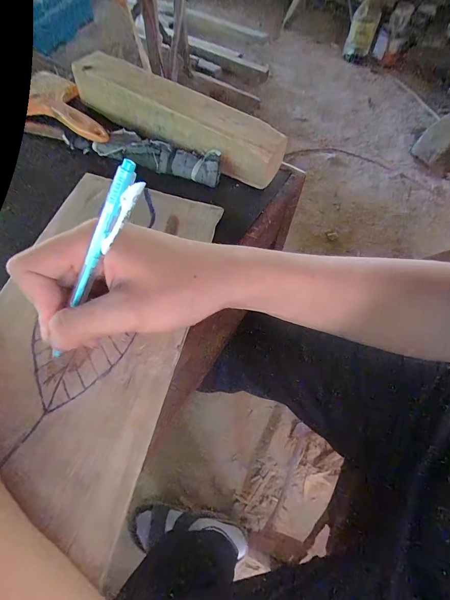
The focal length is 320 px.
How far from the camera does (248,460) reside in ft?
2.79

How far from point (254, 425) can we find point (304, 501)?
218 millimetres

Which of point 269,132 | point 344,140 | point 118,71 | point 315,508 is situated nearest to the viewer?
point 269,132

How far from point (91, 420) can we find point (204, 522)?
629 millimetres

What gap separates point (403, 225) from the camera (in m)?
1.32

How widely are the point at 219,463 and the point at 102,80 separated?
2.756ft

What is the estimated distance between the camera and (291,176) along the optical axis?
348 millimetres

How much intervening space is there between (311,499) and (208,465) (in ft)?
0.89

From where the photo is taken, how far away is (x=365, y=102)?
5.176 ft

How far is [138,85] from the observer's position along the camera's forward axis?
330 millimetres

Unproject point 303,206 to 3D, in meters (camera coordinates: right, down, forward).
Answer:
(0.326, -0.387, 1.316)

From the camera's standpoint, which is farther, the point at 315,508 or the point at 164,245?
the point at 315,508

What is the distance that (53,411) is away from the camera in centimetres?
19.8

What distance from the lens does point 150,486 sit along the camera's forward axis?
2.552 ft

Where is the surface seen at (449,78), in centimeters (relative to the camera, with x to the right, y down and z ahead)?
(118.3, -116.7, 168.1)

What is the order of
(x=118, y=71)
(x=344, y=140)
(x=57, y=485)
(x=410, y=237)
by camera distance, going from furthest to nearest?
(x=344, y=140) > (x=410, y=237) > (x=118, y=71) > (x=57, y=485)

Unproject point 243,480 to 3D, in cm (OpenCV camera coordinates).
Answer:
(4.8, 46.8, 82.5)

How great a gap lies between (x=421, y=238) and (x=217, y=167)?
4.297 ft

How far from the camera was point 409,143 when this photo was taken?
1.55 meters

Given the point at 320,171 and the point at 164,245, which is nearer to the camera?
the point at 164,245

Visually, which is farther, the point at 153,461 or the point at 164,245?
the point at 153,461

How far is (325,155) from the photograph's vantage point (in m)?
1.52

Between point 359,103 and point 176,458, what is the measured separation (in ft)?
5.77
